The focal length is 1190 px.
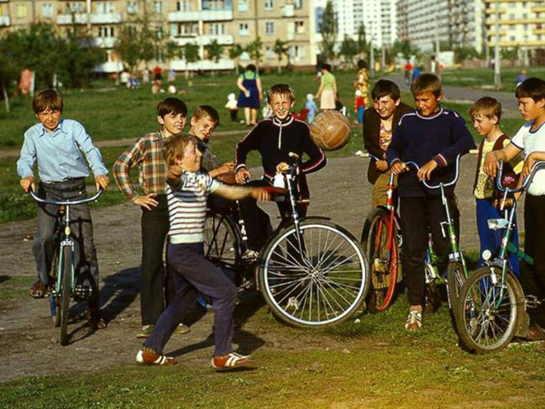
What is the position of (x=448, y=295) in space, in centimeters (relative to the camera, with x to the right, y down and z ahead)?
(116, 60, 785)

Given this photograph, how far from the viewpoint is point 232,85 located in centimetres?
7770

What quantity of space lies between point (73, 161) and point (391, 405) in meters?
3.99

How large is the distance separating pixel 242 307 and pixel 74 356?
185 centimetres

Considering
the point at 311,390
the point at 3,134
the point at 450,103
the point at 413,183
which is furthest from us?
the point at 450,103

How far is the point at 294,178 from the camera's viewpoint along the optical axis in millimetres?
8945

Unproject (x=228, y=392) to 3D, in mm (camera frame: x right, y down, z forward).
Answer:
(-256, 1094, 6923)

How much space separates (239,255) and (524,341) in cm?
254

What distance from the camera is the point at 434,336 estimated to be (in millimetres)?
8238

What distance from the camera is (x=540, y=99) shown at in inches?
293

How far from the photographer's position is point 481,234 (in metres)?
8.75

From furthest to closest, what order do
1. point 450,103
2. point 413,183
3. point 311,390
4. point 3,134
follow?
point 450,103
point 3,134
point 413,183
point 311,390

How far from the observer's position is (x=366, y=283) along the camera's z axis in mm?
8614

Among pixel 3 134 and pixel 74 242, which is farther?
pixel 3 134

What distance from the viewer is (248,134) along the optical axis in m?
9.48

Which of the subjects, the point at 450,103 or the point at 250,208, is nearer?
the point at 250,208

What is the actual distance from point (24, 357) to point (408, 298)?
110 inches

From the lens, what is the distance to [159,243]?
357 inches

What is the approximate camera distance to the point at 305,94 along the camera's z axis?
2180 inches

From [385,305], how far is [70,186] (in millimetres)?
2653

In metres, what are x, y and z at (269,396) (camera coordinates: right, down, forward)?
(-0.02, 1.09, 6.75)

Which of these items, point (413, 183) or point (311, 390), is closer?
point (311, 390)

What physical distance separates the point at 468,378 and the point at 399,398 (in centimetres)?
63
